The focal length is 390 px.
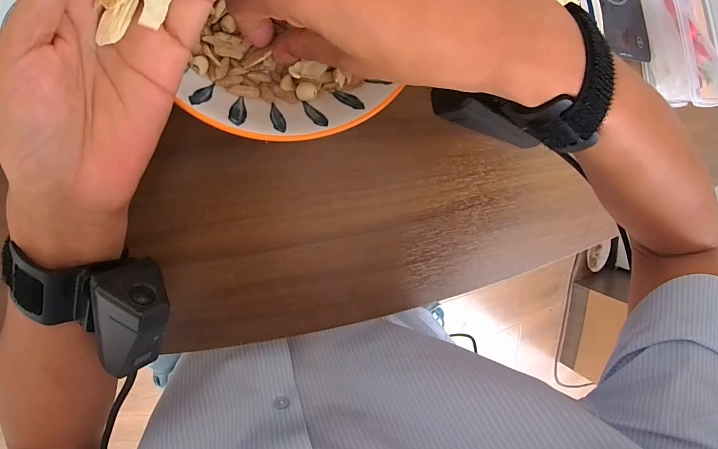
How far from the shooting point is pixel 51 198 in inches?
4.68

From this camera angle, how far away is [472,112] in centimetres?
19.0

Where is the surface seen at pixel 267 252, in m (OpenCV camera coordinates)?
(-0.059, 0.019, 0.250)

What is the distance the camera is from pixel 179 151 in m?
0.223

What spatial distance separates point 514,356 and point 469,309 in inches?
15.30

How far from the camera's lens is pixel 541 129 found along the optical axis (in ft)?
0.505

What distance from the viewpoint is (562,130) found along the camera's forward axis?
0.152m

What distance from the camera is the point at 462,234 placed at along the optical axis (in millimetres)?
306

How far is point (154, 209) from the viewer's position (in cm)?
22.3

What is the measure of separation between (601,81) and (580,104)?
16 mm

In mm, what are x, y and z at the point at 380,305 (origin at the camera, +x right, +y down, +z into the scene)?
(17, 61, 292)

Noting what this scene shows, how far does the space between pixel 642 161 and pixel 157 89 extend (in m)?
0.231

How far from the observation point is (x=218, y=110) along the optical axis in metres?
0.183

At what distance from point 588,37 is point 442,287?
21.9 centimetres

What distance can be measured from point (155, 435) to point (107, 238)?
0.518ft

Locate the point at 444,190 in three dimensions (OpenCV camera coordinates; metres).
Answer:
(0.065, -0.025, 0.291)

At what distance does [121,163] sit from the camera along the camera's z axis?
5.31 inches
